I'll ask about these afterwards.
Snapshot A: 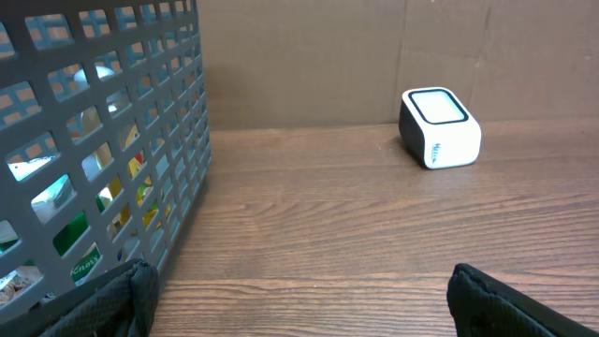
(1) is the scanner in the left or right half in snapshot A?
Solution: right
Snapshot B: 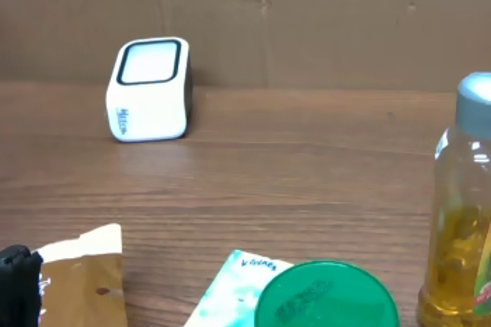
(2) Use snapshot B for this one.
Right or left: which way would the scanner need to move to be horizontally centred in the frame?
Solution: right
